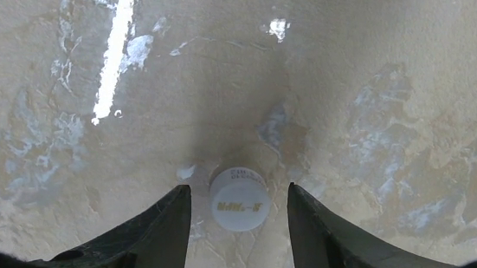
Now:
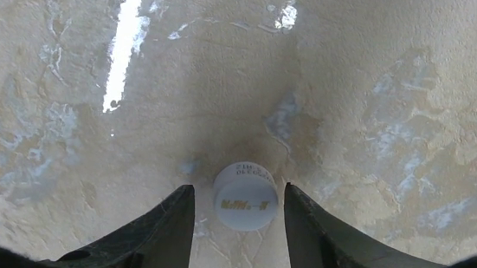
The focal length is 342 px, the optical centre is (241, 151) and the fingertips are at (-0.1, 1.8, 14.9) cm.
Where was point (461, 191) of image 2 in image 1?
[437, 193]
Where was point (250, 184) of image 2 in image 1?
[244, 187]
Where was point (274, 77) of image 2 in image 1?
[266, 90]
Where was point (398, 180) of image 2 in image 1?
[379, 183]
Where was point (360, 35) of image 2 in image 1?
[342, 53]
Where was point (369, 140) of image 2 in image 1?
[352, 146]
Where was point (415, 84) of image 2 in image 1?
[392, 96]
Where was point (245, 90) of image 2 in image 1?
[239, 101]
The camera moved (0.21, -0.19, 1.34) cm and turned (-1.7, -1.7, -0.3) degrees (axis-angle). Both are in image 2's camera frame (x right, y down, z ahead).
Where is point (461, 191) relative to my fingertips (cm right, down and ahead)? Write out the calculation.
In image 1: (437, 193)
Lens distortion: small, but the shift is too small to rely on once the turn is undone
Depth by eye ≈ 16.8 cm
Right of the camera ≈ 11.0 cm
Down from the camera ≈ 2.0 cm
Offset = (right, down, depth) - fingertips = (11.0, 2.0, 16.8) - (-0.1, 1.8, 14.9) = (11.1, 0.2, 1.9) cm
If I closed now, would that point be between the fingertips? no
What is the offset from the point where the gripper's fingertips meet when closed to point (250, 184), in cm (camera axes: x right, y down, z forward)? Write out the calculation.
In image 1: (244, 187)
Lens distortion: small
Corrected for the turn = (244, 187) rotated by (1.7, 1.7, 0.3) degrees = (254, 177)
Disparity in y = 177 - 184 = -7 px, too small to triangulate
Depth by eye ≈ 14.8 cm
Right of the camera = (x - centre x) × depth / focal length = (250 - 241) × 14.8 / 342 = 0.4 cm
Down from the camera = (y - centre y) × depth / focal length = (184 - 151) × 14.8 / 342 = 1.4 cm
Offset = (right, down, depth) - fingertips = (0.4, 1.4, 14.8) - (-0.1, 1.8, 14.9) = (0.5, -0.4, -0.1) cm
If I closed now, would that point be between the fingertips? yes
